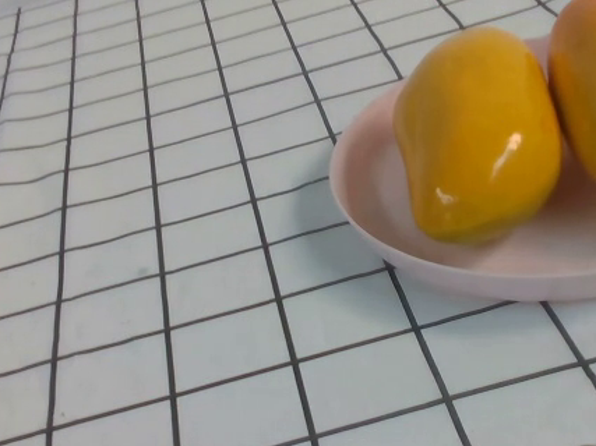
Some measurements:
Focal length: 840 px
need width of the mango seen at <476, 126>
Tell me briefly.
Roughly 6.1 cm.
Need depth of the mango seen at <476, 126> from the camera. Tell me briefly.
Around 31.6 cm.
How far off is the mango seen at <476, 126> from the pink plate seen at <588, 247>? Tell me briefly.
Somewhere around 6.6 cm.
